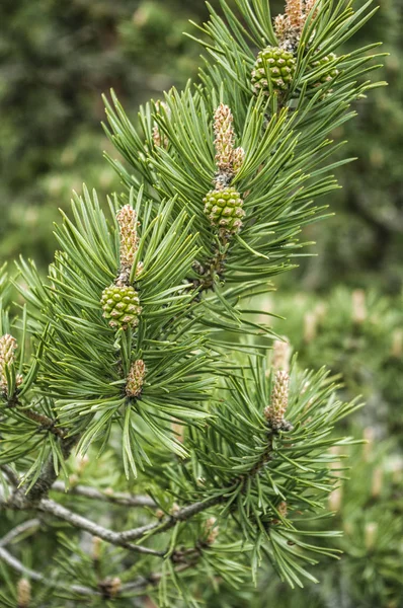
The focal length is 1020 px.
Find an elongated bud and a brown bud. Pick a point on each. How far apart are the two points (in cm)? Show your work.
Elongated bud: at (224, 138), depth ≈ 57.5 cm
Brown bud: at (128, 235), depth ≈ 55.2 cm
Gap in the image plane ≈ 7.7 cm
Depth gap = 57.5 - 55.2 = 2.3 cm
Straight-line distance = sqrt(gap in the image plane^2 + depth gap^2) = sqrt(7.7^2 + 2.3^2) = 8.0 cm
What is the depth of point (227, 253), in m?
0.613
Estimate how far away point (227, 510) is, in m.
0.648
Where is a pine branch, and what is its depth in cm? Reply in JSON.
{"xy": [92, 527], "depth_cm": 66.8}
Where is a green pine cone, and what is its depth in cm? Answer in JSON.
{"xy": [273, 70], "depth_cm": 59.9}
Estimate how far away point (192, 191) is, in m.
0.592
